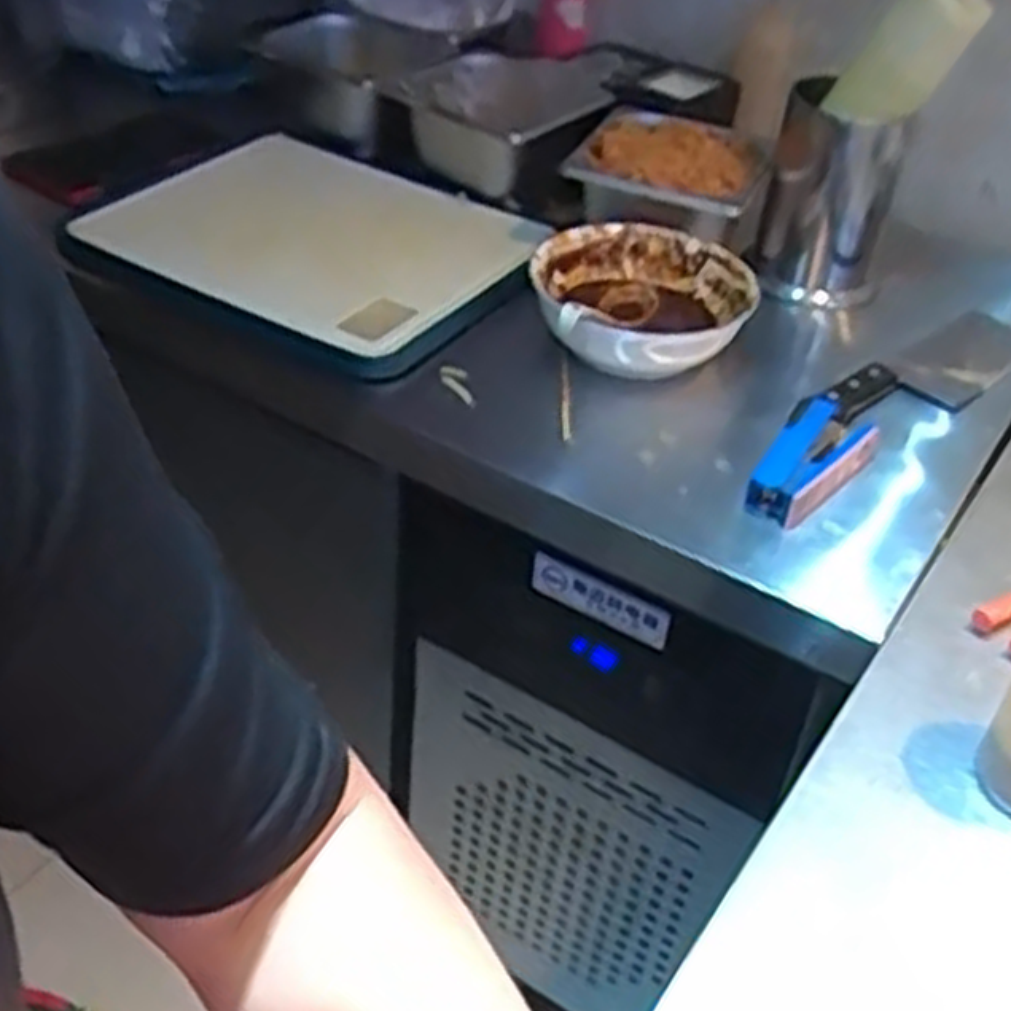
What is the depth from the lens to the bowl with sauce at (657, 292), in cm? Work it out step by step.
Edges: (537, 297), (760, 297)
Actual span across the view: about 17.7 cm
Span in pixels = 760 - 537 = 223 px
Focal length: about 1210 px
Distance from the camera = focal length * actual span / span in pixels = 1210 * 17.7 / 223 = 96.0 cm
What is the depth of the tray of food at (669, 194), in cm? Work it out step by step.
Edges: (576, 147), (762, 181)
Actual span across the view: about 16.1 cm
Span in pixels = sqrt((762 - 576)^2 + (181 - 147)^2) = 189 px
Distance from the camera = focal length * actual span / span in pixels = 1210 * 16.1 / 189 = 103.1 cm
